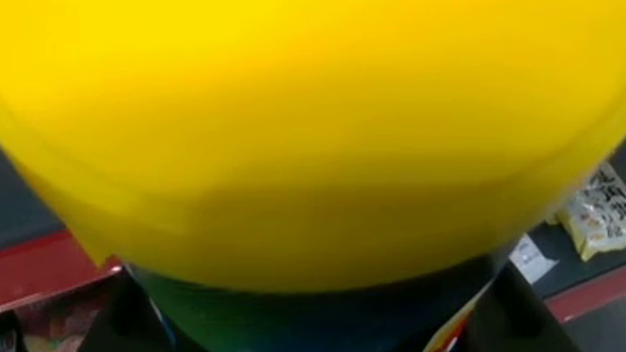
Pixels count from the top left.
Q: Distance, the spot at 87,302 to the spot at 29,329?
1: 26.9 cm
2: 9.0 cm
3: 5.2 cm
4: 15.6 cm
A: 2
Q: Order the spot at 615,329 and the spot at 59,239 by distance to the camera: which is closest?
1: the spot at 59,239
2: the spot at 615,329
A: 1
Q: Looking at this photo, would you say the spot at 87,302 is nearer to the camera than the spot at 69,269?
1: No
2: Yes
A: 1
Q: is the spot at 29,329 further away than 200 cm from cam
1: No
2: Yes
A: 1
